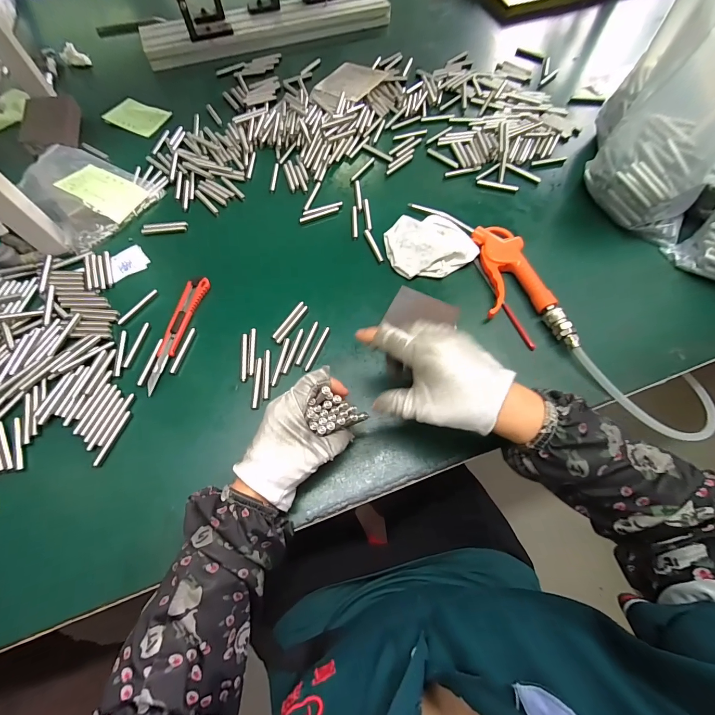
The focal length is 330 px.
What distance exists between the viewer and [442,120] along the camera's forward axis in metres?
0.577

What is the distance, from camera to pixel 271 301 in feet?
1.421

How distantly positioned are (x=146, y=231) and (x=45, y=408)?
261 mm

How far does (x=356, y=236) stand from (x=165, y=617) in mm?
436

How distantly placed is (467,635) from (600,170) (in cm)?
55.3

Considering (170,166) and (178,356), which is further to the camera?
(170,166)

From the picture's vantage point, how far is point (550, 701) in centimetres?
14.6

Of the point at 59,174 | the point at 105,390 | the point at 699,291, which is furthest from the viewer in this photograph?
the point at 59,174

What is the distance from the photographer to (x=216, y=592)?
247 millimetres

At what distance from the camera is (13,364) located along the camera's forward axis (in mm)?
378

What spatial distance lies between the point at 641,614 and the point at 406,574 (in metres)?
0.241

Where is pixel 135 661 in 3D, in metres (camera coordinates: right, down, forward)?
(-0.148, 0.202, 0.222)

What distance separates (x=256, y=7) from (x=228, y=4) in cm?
5.6

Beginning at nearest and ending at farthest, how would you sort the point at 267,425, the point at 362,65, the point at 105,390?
the point at 267,425 < the point at 105,390 < the point at 362,65

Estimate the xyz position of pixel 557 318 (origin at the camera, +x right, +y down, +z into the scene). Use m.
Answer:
(0.229, -0.045, 0.383)

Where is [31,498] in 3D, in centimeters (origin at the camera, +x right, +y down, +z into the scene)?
(-32.1, 13.9, 32.9)

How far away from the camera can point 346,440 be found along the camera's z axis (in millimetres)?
314

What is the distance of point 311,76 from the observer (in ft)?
2.080

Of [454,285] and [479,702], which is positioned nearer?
[479,702]

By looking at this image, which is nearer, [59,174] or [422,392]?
[422,392]

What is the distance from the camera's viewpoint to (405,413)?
0.914 ft

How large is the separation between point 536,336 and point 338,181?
359 mm

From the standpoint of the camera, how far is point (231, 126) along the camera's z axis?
0.561 m
